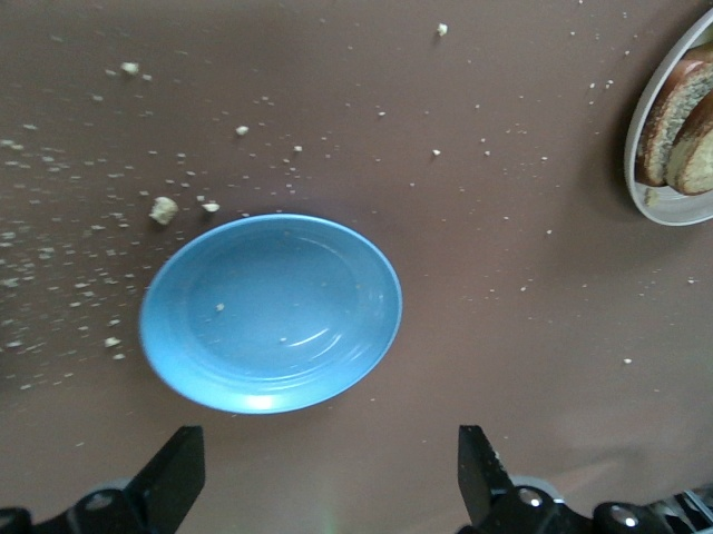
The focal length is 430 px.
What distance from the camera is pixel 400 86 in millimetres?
283

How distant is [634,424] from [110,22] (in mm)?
800

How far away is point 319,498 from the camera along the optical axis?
21.26 inches

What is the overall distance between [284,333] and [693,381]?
0.63 meters

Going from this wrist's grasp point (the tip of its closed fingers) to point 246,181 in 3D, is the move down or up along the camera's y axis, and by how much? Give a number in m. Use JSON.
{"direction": "up", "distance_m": 0.123}

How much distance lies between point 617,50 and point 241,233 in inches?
11.81

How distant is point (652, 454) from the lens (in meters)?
0.75

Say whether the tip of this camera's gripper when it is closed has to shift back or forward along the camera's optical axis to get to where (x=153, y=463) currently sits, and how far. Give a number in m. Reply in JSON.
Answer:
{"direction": "back", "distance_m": 0.042}

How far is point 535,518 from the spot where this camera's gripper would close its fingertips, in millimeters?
85

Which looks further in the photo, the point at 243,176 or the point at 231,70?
the point at 243,176

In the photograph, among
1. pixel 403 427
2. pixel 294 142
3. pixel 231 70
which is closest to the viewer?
pixel 231 70

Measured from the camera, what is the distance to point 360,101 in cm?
28.1

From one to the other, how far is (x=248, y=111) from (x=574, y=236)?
1.013ft

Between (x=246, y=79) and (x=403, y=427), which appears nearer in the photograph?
(x=246, y=79)

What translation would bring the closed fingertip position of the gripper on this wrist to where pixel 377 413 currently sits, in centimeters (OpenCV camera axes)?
(2.8, 9.3, 30.9)

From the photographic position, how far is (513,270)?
407 mm

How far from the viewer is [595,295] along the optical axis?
46.1 cm

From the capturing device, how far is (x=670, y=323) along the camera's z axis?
0.53m

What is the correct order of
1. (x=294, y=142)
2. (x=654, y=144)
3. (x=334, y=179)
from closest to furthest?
1. (x=294, y=142)
2. (x=334, y=179)
3. (x=654, y=144)

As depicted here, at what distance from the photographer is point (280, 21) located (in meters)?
0.24

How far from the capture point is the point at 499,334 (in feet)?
1.49

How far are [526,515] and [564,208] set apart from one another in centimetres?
33.6

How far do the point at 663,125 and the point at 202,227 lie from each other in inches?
13.82

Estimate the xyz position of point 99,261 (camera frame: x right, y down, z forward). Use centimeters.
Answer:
(-18.0, -0.7, 29.5)

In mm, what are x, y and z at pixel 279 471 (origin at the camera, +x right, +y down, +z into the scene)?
(-92, 225, 484)

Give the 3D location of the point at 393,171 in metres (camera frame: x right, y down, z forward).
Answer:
(0.024, -0.073, 0.316)
